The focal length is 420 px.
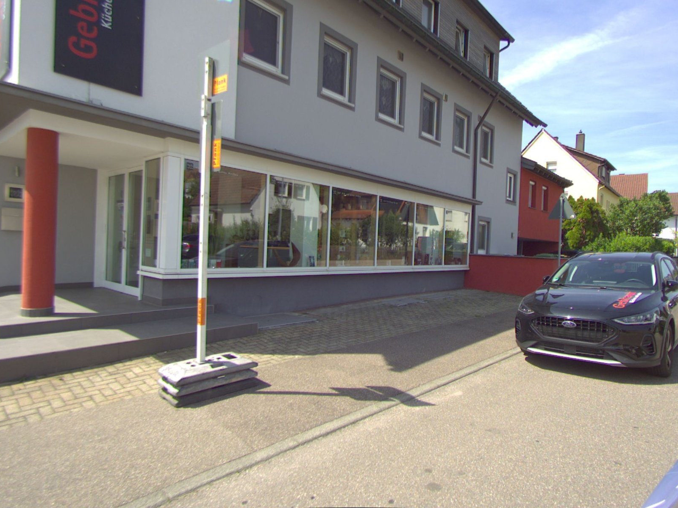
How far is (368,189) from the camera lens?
975cm

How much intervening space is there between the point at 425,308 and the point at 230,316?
446 centimetres

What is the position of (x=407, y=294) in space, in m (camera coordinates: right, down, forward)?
(1.80, 1.02, 10.89)

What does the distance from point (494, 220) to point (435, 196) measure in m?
4.52

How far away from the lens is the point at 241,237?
10.7 meters

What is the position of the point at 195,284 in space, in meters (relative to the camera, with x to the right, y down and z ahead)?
(-2.33, 0.47, 6.94)

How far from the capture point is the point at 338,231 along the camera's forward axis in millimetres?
11124

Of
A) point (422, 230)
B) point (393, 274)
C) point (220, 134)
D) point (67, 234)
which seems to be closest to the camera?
point (220, 134)

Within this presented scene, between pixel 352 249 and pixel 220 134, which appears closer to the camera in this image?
pixel 220 134

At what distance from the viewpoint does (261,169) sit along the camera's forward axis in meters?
7.60

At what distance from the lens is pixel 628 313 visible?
487cm

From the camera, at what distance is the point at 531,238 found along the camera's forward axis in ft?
68.4

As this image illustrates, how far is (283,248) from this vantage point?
375 inches

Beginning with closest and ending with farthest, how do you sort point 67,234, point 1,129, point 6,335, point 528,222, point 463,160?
point 6,335, point 1,129, point 67,234, point 463,160, point 528,222

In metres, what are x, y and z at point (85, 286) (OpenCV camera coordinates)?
(-4.95, 0.61, 8.46)

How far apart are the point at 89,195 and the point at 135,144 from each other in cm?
300

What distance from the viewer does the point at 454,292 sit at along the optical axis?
1207 centimetres

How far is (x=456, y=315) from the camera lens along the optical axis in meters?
8.70

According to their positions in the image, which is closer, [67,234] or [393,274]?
[67,234]

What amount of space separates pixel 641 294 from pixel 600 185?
3046 centimetres

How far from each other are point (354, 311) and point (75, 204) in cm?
573

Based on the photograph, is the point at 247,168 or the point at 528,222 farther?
the point at 528,222

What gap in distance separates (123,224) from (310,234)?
3520mm
